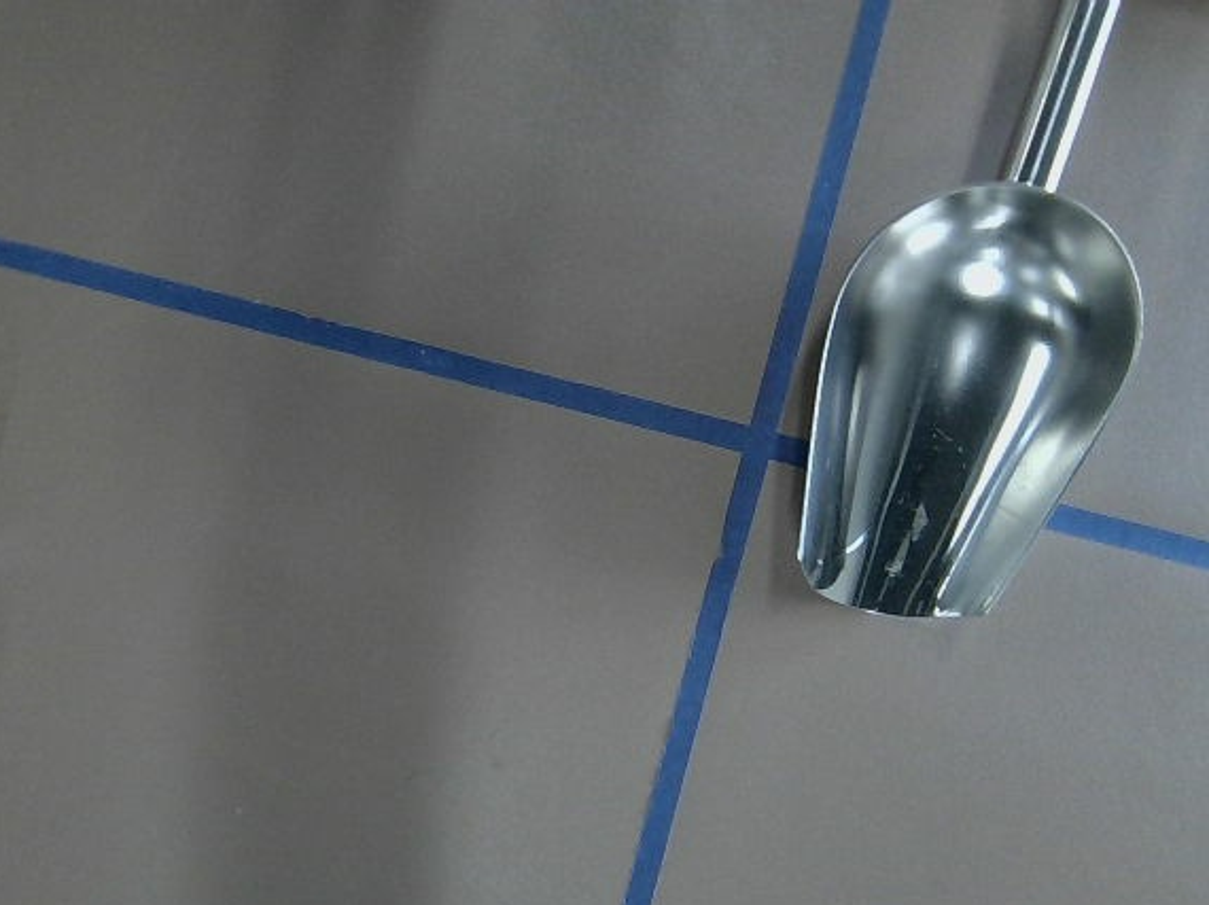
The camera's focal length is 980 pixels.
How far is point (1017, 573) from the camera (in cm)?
35.2
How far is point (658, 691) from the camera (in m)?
0.357
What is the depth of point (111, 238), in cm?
35.3
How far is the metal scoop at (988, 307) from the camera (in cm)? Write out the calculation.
Physical size ~ 9.1 cm
Edges: (867, 247), (1125, 376)
Size in pixels = sqrt((1125 - 867)**2 + (376 - 247)**2) = 288 px
Depth = focal length * physical size / size in pixels = 980 * 9.1 / 288 = 31.0 cm
